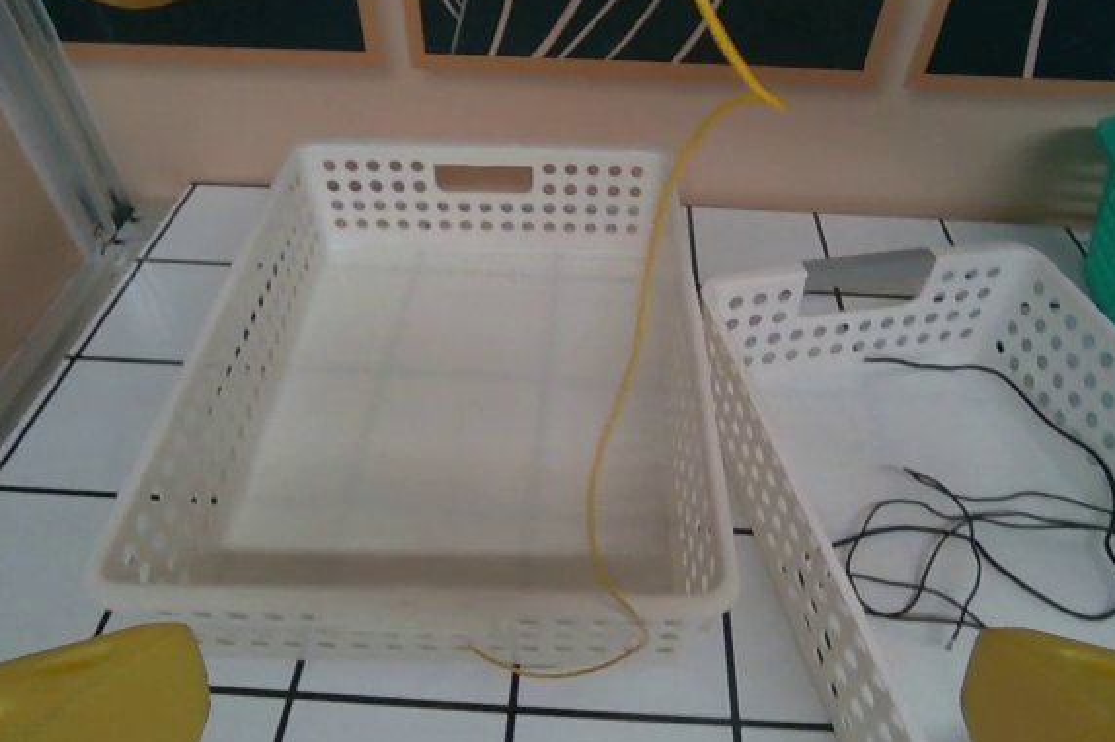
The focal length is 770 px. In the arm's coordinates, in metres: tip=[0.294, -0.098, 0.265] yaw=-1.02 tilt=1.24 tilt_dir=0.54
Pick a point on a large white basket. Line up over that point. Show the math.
Large white basket: pixel (207, 439)
Where the gripper would land: below the picture
Gap right in the picture: about -0.176 m
Gap up in the picture: about 0.205 m
Picture right, in the arm's axes = (cos(yaw), sin(yaw)) = (cos(-1.02), sin(-1.02)) = (0.523, -0.852)
Picture up, in the arm's axes = (-sin(yaw), cos(yaw)) = (0.852, 0.523)
Move = gap right * picture right + gap up * picture up = -0.176 * (0.523, -0.852) + 0.205 * (0.852, 0.523) = (0.083, 0.257) m
Target = tip + move = (0.294, -0.098) + (0.083, 0.257) = (0.377, 0.159) m
Distance to move = sqrt(0.083^2 + 0.257^2) = 0.270 m
Already lined up (within 0.02 m)? 0.270 >= 0.02, so no
